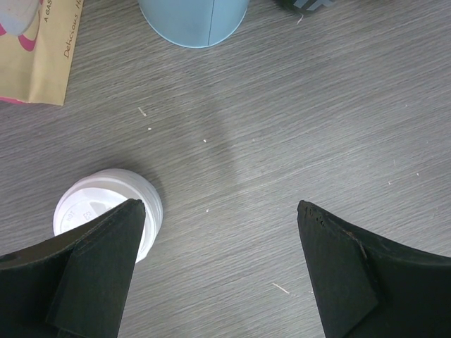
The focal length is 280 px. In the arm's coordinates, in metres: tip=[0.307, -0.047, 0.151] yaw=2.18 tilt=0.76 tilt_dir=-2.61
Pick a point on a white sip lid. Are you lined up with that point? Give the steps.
White sip lid: pixel (97, 193)
Where the gripper would land if it went straight down: (211, 172)
Gap right in the picture ≈ -0.098 m
Gap up in the picture ≈ -0.011 m
Picture right, in the arm's axes = (cos(yaw), sin(yaw)) = (cos(2.18), sin(2.18)) = (-0.572, 0.820)
Picture up, in the arm's axes = (-sin(yaw), cos(yaw)) = (-0.820, -0.572)
Move = gap right × picture right + gap up × picture up = -0.098 × (-0.572, 0.820) + (-0.011) × (-0.820, -0.572) = (0.065, -0.074) m
New position = tip + move = (0.307, -0.047) + (0.065, -0.074) = (0.372, -0.121) m
Length of the move = √(0.065² + (-0.074)²) = 0.098 m
Lined up (within 0.02 m)? 0.098 ≥ 0.02, so no
